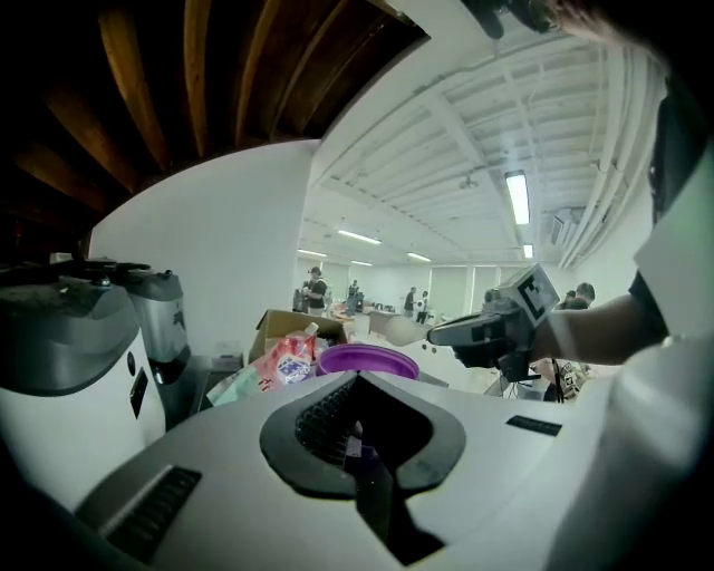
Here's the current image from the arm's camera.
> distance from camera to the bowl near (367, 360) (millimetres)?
approximately 338 millimetres
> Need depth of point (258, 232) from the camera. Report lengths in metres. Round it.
approximately 1.19 metres
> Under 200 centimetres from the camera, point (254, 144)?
yes
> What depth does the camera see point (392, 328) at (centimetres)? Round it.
approximately 25 centimetres
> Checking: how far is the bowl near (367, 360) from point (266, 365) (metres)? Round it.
approximately 0.20 metres
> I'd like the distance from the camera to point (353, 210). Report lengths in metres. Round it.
approximately 3.05 metres
